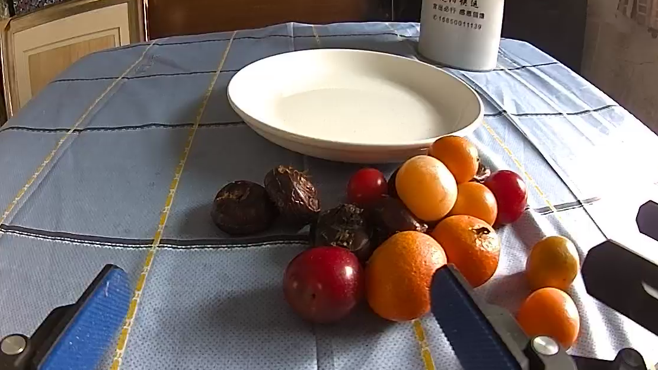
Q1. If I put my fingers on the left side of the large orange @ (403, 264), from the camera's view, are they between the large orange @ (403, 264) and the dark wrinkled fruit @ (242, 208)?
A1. yes

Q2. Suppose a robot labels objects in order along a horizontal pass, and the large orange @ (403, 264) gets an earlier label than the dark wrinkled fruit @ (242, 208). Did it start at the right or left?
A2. right

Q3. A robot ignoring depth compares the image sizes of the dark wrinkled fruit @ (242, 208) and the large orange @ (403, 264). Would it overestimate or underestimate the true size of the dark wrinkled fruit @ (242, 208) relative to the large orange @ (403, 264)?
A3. underestimate

